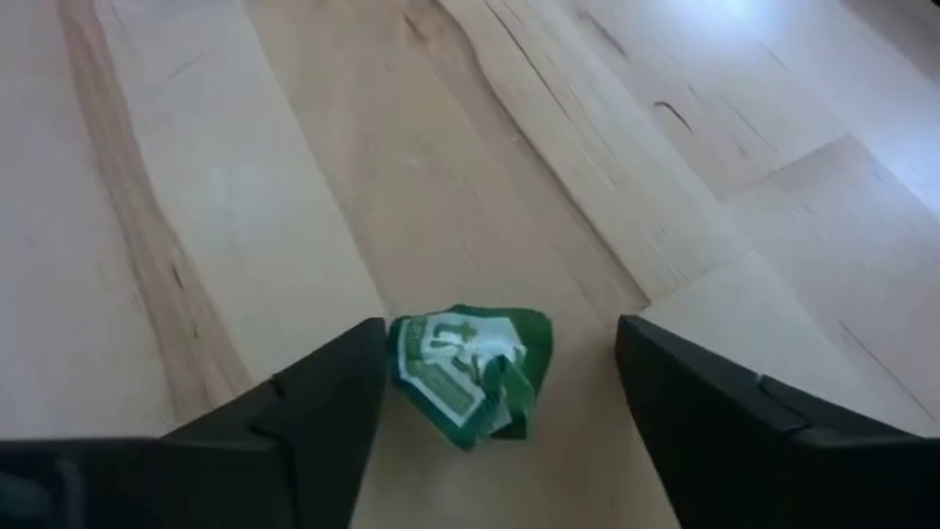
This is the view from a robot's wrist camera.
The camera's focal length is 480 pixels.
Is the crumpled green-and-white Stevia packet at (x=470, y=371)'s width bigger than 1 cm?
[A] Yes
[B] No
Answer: A
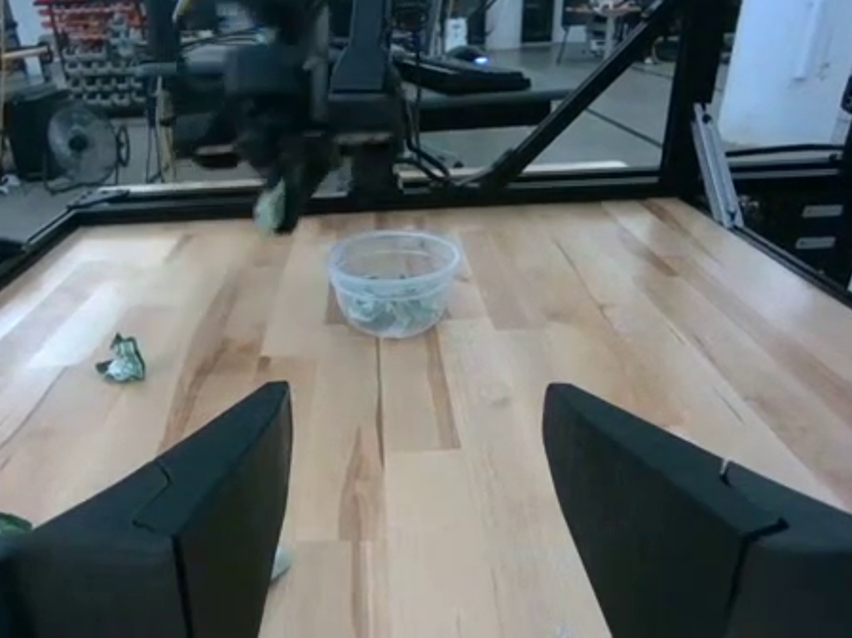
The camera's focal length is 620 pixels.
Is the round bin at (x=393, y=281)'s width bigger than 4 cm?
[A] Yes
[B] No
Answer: A
